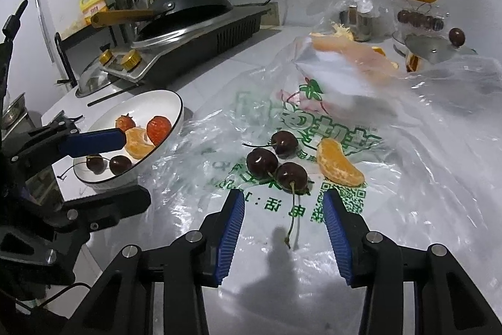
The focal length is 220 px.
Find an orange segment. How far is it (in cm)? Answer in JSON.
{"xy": [337, 165], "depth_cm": 19.3}
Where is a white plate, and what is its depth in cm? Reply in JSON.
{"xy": [170, 99], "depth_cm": 29.0}
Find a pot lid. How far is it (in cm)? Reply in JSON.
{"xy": [437, 48], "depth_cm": 25.7}
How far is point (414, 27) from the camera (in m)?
0.363
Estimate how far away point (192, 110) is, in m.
0.317
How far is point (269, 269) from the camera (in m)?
0.144
